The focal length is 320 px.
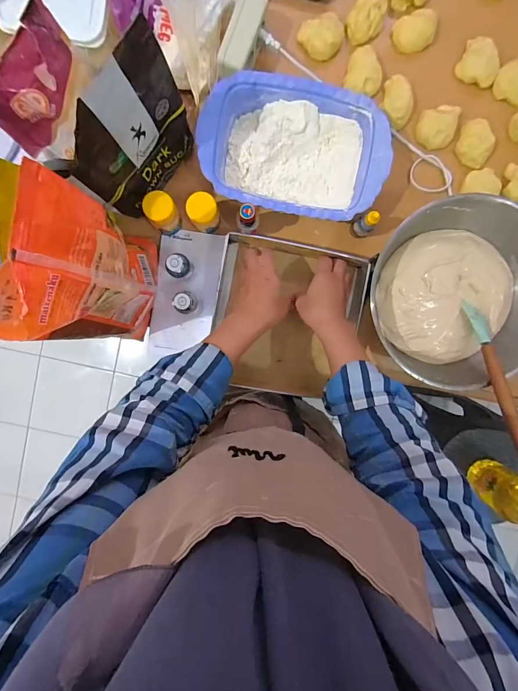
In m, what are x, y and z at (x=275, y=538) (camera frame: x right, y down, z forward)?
(0.010, 0.114, 0.192)

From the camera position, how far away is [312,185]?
509mm

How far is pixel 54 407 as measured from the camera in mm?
1373

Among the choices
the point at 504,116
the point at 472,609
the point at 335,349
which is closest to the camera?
the point at 472,609

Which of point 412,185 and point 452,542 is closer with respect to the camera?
point 452,542

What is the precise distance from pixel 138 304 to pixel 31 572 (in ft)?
1.061

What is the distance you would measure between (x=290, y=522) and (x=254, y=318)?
278mm

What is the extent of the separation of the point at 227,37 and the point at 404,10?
283 mm

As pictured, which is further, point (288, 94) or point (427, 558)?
point (288, 94)

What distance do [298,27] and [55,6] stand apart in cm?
36.0

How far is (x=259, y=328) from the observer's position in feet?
1.382

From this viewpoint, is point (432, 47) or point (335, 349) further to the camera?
point (432, 47)

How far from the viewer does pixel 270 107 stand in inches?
19.07

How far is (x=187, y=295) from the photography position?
471 millimetres

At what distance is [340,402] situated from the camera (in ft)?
1.294

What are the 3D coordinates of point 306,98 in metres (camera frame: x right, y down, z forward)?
(0.069, -0.359, 0.470)

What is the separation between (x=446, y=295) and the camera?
49.1 cm

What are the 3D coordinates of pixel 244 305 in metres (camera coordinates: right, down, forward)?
(-0.019, -0.052, 0.423)

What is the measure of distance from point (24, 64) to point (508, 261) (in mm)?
670

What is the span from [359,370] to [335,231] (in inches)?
10.67

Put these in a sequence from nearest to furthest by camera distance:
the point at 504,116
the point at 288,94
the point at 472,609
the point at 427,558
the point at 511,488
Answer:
the point at 472,609 < the point at 427,558 < the point at 288,94 < the point at 504,116 < the point at 511,488

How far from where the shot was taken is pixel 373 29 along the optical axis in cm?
49.4

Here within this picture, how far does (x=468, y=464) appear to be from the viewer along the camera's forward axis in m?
0.854
